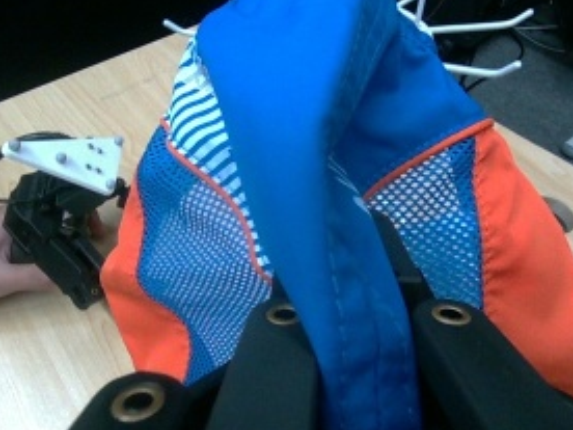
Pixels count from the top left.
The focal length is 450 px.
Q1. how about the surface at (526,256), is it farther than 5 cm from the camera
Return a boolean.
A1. True

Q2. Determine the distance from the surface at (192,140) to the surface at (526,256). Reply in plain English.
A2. Somewhere around 9.1 cm.

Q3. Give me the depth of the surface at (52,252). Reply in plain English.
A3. It's 32.7 cm away.

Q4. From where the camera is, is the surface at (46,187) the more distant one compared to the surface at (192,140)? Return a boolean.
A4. True

